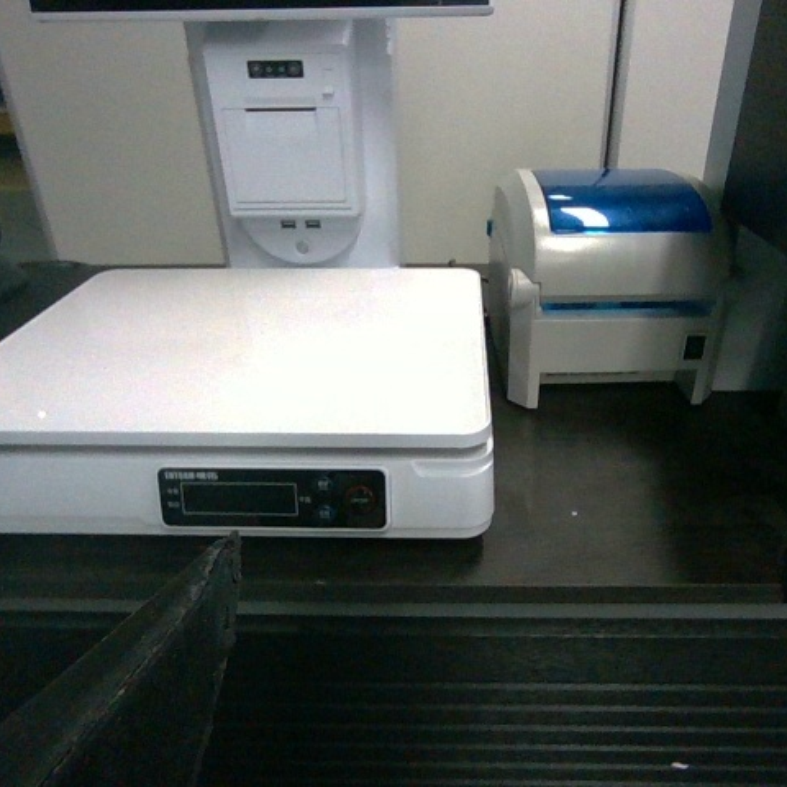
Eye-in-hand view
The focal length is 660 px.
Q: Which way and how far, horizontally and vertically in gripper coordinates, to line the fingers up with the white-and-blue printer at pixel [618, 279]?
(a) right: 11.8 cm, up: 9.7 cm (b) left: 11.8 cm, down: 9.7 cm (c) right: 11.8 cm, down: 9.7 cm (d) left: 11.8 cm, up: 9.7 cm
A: (c) right: 11.8 cm, down: 9.7 cm
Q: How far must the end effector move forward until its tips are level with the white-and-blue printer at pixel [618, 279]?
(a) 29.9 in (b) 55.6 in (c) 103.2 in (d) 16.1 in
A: (d) 16.1 in
